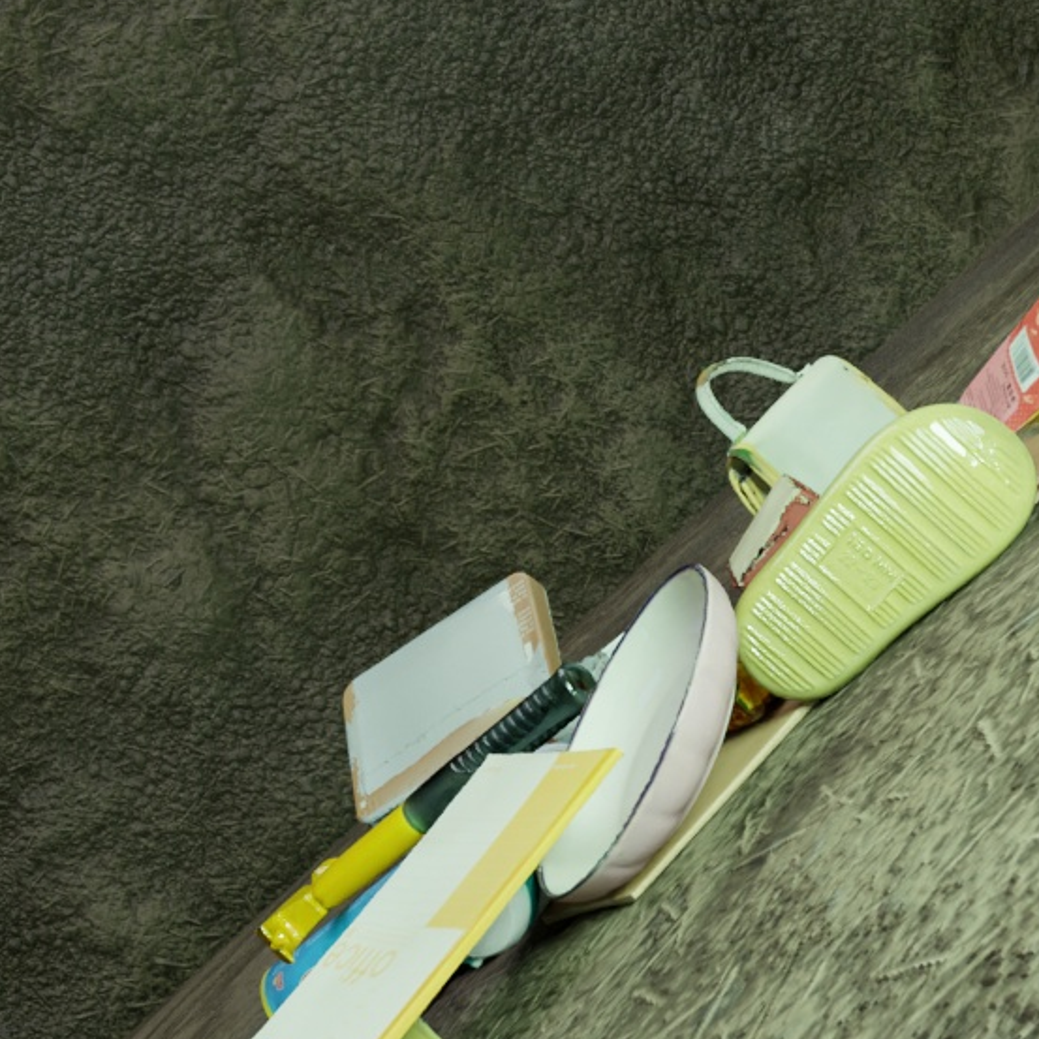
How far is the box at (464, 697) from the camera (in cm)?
122.7
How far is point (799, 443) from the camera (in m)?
1.376
